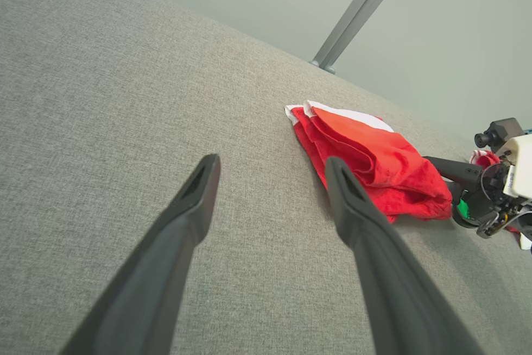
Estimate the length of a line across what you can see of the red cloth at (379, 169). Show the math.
True span ≈ 19.7 cm
Endpoints: (294, 124), (450, 206)
Apparent span = √((450 - 294)² + (206 - 124)²) = 176 px
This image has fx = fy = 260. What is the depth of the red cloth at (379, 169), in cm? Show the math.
Depth = focal length · true span / apparent span = 260 · 19.7 / 176 = 29.1 cm
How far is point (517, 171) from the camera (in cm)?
26.2
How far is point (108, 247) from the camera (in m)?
0.157
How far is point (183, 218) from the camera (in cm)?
7.8
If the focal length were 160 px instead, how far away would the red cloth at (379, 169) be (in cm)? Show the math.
Depth = focal length · true span / apparent span = 160 · 19.7 / 176 = 17.9 cm
